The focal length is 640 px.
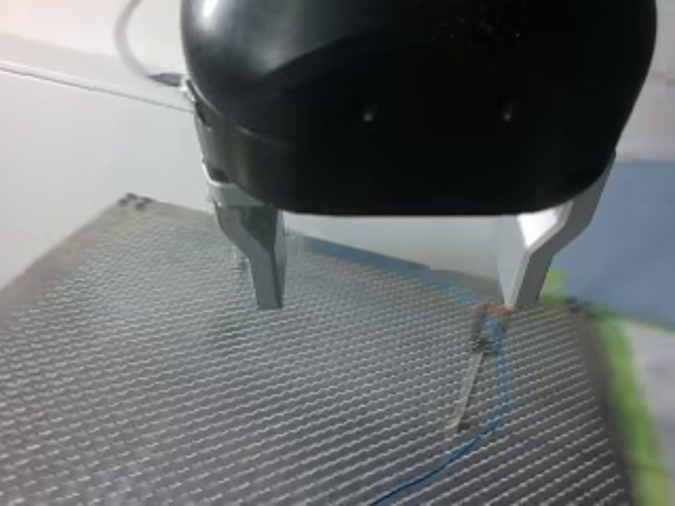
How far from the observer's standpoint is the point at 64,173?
5.473 feet

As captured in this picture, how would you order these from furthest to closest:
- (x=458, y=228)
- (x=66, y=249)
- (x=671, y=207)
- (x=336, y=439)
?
(x=458, y=228) → (x=671, y=207) → (x=66, y=249) → (x=336, y=439)

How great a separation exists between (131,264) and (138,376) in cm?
25.4

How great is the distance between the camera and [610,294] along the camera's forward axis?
3.972ft

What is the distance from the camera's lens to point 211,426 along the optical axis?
668mm

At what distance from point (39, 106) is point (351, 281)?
1.045 m

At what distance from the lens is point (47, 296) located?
82.5 centimetres

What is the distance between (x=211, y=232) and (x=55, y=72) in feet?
2.646

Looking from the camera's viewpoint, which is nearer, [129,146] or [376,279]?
[376,279]

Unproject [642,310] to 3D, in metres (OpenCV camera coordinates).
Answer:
(0.563, 0.107, 1.179)

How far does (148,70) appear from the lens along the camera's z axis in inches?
68.60

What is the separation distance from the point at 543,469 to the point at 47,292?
0.643m

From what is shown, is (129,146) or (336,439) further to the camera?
(129,146)

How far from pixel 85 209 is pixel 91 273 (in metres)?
0.888

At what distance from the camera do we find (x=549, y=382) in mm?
844

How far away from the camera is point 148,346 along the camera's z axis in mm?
769

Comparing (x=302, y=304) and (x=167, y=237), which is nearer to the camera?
(x=302, y=304)

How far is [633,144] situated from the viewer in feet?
4.971

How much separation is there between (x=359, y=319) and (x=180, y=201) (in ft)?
2.879

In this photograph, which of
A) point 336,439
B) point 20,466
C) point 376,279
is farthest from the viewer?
point 376,279

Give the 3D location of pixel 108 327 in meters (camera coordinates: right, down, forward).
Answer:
(-0.281, 0.092, 0.790)

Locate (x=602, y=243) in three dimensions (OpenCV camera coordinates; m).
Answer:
(0.533, -0.019, 1.289)

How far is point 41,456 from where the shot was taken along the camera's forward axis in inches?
23.53
